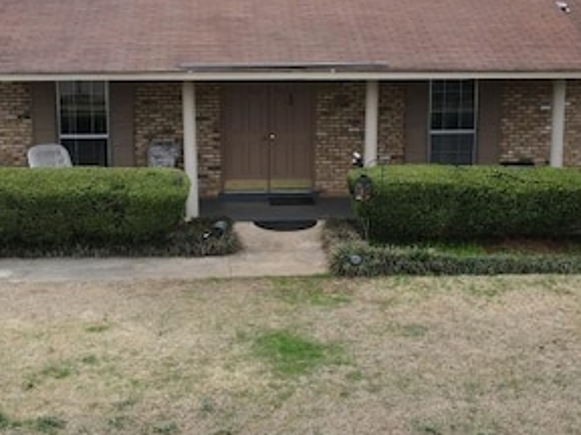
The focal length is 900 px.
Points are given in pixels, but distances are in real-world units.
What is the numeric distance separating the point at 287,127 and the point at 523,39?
383 cm

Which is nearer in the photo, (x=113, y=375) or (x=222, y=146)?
(x=113, y=375)

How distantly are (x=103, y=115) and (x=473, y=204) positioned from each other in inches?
227

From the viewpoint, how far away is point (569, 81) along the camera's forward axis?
13642mm

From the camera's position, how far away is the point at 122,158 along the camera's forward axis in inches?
535

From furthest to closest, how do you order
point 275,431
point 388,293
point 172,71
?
point 172,71 → point 388,293 → point 275,431

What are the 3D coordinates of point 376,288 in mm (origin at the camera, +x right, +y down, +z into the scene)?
(964, 791, 10094)

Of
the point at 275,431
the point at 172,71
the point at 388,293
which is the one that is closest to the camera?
the point at 275,431

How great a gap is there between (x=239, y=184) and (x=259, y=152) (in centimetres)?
59

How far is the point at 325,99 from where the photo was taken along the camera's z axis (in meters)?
13.7

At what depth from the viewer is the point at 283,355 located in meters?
8.14

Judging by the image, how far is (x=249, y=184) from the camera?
45.8 feet

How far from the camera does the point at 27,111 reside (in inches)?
538

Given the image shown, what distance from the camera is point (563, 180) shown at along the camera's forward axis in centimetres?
1148

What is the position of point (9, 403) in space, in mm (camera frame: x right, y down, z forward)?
(-2173, 1435, 7269)

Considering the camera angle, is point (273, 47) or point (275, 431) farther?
point (273, 47)

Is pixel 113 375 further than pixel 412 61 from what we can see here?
No

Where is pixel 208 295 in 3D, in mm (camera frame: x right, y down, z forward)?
(-872, 828, 9895)

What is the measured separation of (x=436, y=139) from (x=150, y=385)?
7.57 meters

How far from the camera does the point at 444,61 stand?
41.3 feet

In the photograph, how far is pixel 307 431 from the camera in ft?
22.0

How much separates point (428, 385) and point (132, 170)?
562 cm

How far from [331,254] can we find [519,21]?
5.49 meters
